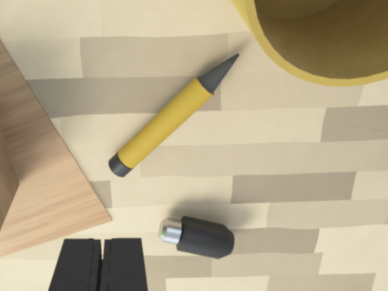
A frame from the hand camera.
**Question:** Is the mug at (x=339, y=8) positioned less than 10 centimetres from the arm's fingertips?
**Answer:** no

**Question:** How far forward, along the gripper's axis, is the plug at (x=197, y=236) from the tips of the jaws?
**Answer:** 115 millimetres ahead.

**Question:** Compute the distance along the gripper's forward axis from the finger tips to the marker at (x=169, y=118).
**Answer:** About 120 millimetres.

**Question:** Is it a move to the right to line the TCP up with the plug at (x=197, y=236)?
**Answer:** yes

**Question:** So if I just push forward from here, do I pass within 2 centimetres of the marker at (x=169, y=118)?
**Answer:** no

